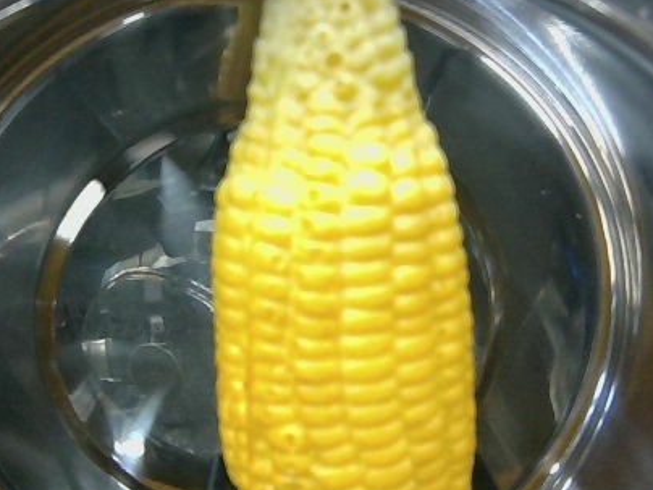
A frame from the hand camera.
The range from the camera to the point at (x=143, y=309) is 214 mm.
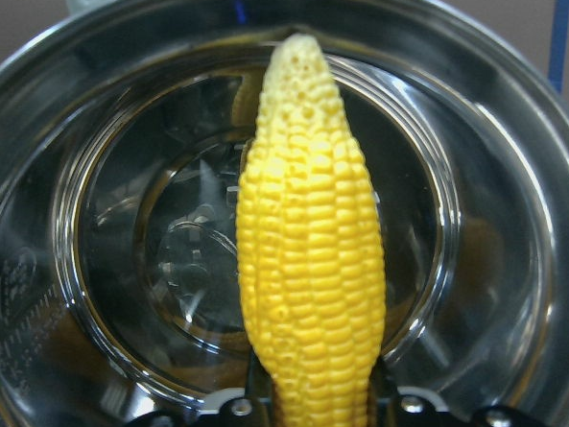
The range from the camera to the point at (x=517, y=359) is 178 mm.
